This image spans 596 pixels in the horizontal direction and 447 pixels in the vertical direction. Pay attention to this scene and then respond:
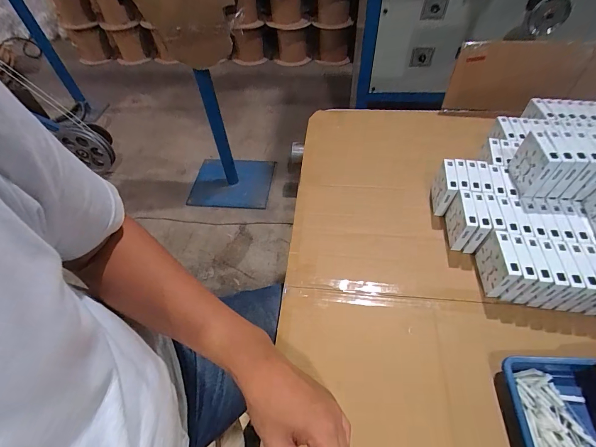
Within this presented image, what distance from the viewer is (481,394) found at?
1.468 feet

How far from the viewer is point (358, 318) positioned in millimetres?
537

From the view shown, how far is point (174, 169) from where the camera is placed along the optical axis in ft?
6.149

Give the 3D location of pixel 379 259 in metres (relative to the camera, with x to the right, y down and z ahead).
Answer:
(0.163, 0.072, 0.613)

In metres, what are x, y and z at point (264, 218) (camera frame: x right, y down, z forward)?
(-0.179, -0.028, 1.626)

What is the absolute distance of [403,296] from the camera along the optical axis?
560 millimetres

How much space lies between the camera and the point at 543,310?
528 millimetres

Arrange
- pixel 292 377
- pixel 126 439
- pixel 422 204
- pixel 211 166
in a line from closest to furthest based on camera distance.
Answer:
pixel 126 439 → pixel 292 377 → pixel 422 204 → pixel 211 166

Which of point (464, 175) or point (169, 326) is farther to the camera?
point (464, 175)

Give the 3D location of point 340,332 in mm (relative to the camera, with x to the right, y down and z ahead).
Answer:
(73, 186, 525)

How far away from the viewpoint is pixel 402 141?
0.815 meters

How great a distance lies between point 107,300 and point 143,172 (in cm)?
174.1

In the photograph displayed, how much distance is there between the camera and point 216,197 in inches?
67.62

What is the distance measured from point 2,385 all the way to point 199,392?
315 millimetres

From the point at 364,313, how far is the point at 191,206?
4.531ft

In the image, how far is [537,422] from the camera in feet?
1.375

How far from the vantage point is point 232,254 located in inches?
60.11

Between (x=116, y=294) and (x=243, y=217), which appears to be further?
(x=243, y=217)

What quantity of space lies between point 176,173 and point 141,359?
1.701m

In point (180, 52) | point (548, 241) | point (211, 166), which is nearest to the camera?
point (548, 241)

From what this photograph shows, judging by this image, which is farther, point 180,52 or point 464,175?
point 180,52

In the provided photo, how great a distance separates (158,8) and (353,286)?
3.689ft

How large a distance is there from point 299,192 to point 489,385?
50.0 centimetres
